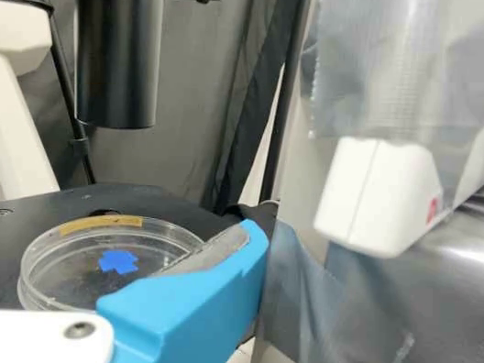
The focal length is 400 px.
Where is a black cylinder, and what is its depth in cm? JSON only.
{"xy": [118, 15], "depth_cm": 19.4}
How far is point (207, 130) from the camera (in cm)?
96.4
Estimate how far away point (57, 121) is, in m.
0.83
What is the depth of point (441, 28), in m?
0.08
